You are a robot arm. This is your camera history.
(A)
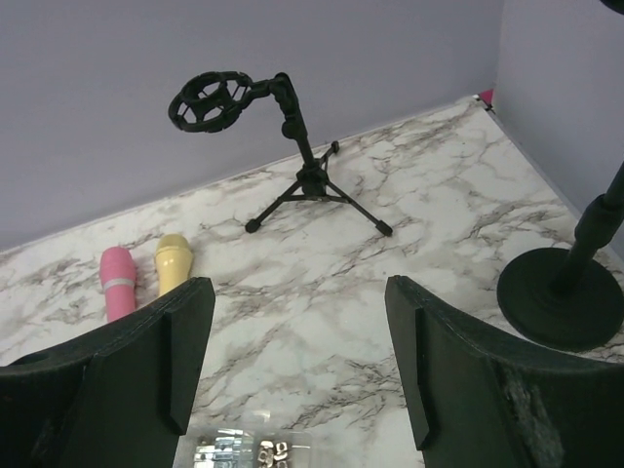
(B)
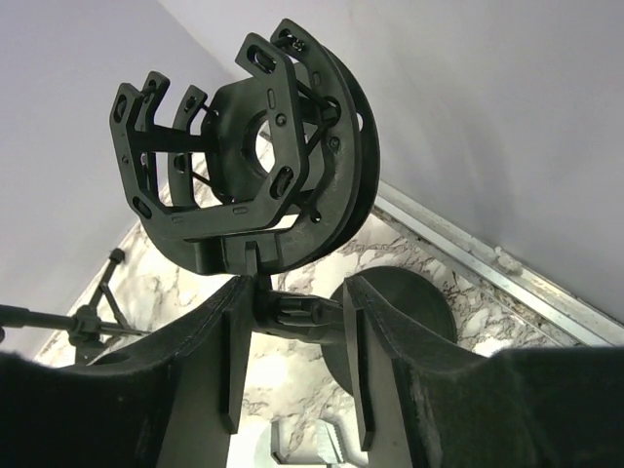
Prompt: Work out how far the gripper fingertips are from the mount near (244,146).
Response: 7.2 cm

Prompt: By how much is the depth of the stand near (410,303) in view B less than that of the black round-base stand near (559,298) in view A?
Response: 7.4 cm

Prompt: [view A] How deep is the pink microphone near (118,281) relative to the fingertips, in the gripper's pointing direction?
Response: 19.6 cm

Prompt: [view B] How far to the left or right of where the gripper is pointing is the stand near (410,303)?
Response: right 8.0 cm

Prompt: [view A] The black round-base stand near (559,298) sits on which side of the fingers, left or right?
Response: right

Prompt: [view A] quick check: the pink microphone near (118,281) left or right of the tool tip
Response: left

